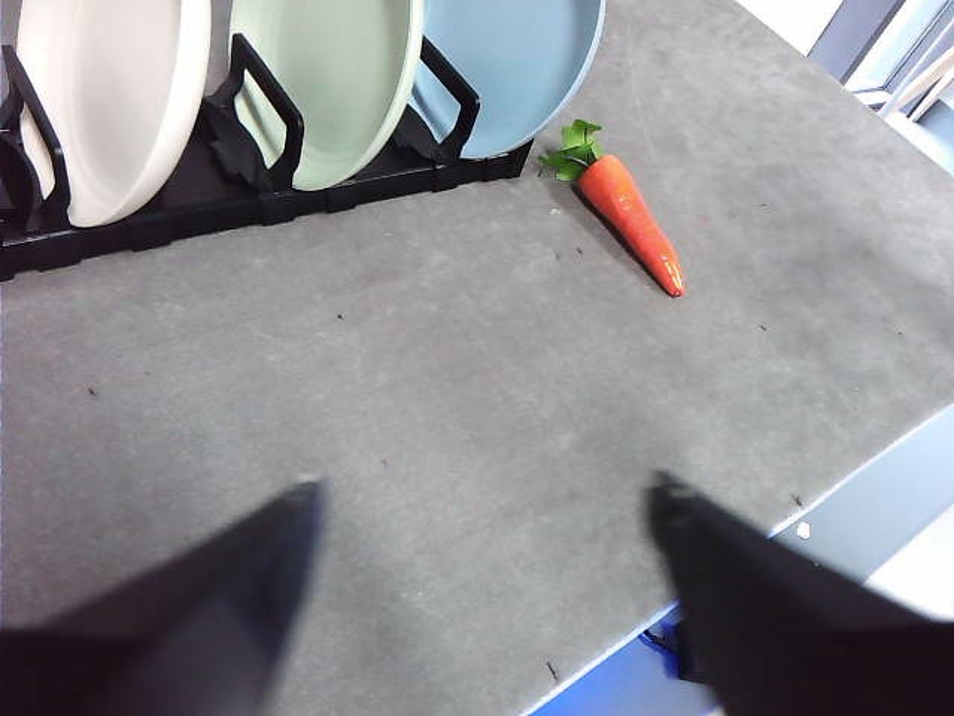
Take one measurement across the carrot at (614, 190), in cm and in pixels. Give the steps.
True size ≈ 14.7 cm
Opposite edges: (563, 137), (677, 255)
Apparent size = √((677 - 563)² + (255 - 137)²) = 164 px
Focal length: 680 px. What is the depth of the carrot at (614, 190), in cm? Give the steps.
Distance = focal length × true size / apparent size = 680 × 14.7 / 164 = 61.0 cm
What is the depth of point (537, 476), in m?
0.408
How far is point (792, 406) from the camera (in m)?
0.513
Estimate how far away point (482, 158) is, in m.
0.535
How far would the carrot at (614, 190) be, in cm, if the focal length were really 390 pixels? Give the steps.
Distance = focal length × true size / apparent size = 390 × 14.7 / 164 = 35.0 cm
